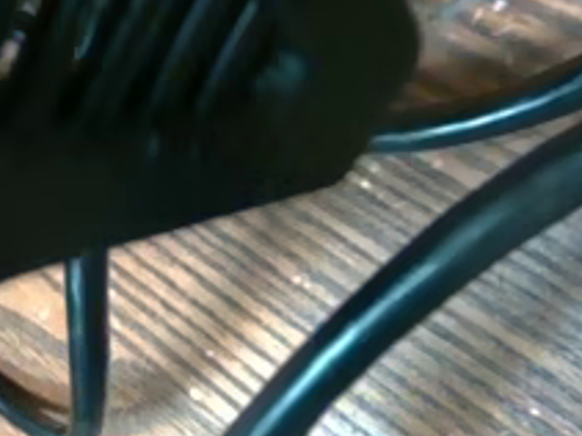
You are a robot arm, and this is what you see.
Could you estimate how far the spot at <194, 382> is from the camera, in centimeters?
I'd say 13.0 cm.
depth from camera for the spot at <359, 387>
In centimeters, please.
About 11.7 cm.
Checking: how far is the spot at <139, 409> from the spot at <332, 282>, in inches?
Looks like 1.6 in.
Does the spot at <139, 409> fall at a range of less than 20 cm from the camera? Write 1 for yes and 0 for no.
1
